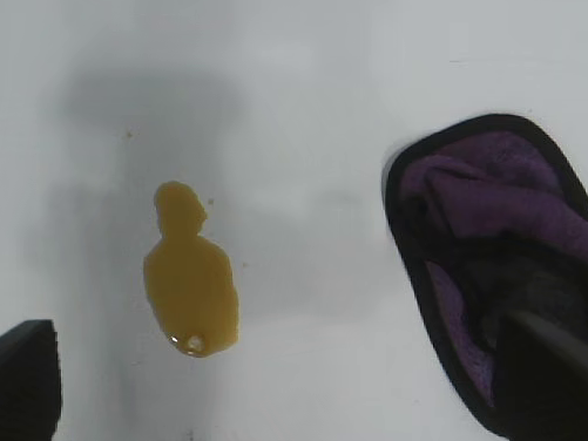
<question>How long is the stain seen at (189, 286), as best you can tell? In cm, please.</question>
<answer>8.7 centimeters</answer>
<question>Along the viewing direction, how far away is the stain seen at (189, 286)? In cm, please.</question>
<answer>29.0 centimeters</answer>
